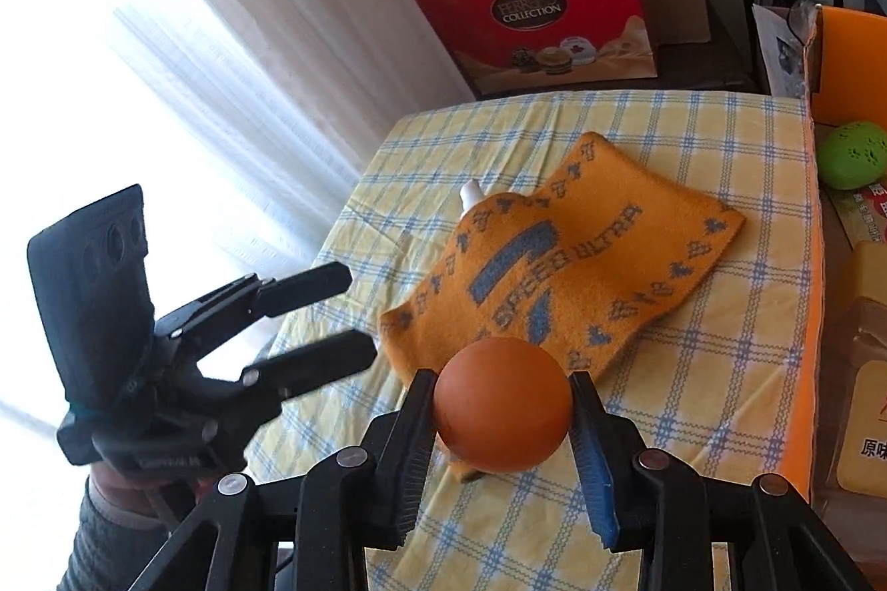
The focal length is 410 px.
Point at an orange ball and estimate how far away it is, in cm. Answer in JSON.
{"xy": [504, 403], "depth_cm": 9.4}
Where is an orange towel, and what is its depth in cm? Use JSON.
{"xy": [565, 271], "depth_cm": 21.0}
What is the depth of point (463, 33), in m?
0.566
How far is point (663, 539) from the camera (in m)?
0.053
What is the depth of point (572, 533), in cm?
16.7
